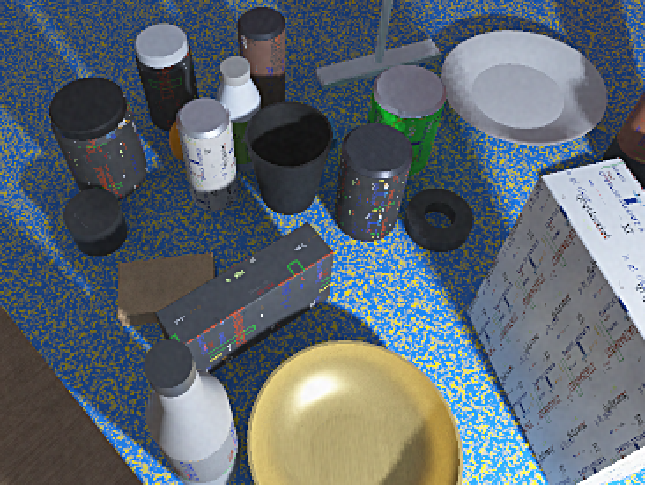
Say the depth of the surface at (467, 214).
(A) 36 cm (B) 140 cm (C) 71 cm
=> (C)
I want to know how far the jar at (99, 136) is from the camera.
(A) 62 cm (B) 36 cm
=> (A)
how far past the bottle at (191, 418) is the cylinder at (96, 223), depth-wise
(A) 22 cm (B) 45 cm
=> (A)
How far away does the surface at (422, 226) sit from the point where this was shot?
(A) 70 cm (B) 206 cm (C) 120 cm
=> (A)
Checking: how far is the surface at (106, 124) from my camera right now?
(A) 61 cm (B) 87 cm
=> (A)
